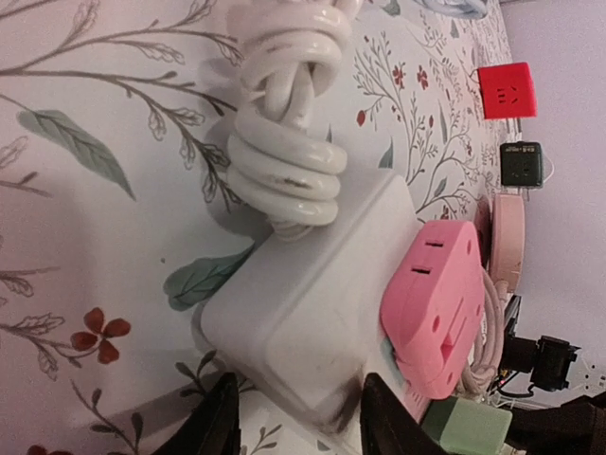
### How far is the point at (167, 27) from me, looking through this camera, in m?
0.07

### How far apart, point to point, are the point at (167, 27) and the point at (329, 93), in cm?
7

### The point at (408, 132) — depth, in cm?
17

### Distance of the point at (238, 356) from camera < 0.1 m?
yep

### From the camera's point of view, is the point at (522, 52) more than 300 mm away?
yep

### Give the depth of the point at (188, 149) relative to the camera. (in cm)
8

